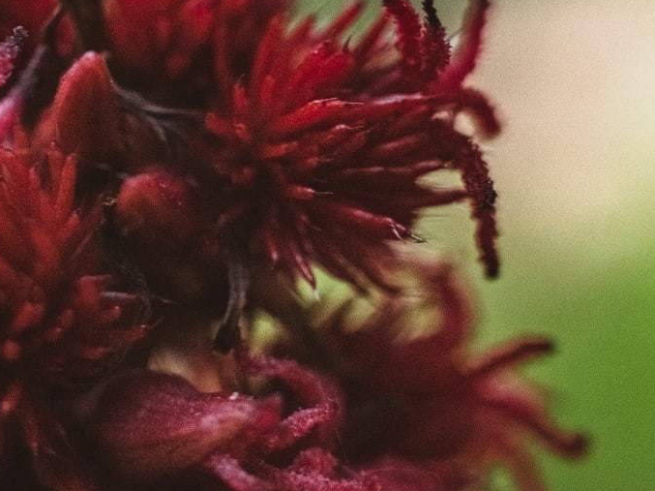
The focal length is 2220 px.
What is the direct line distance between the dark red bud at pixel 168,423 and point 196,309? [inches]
Looks like 0.3 in.
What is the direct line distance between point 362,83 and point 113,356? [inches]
Looks like 0.6 in.
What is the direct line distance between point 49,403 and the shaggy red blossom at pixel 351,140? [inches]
Looks like 0.6 in.
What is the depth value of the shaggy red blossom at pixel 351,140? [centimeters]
Maybe 8.3 cm.
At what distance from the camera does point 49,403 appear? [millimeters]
82 mm, roughly.
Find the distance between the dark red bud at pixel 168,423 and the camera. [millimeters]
81 mm.
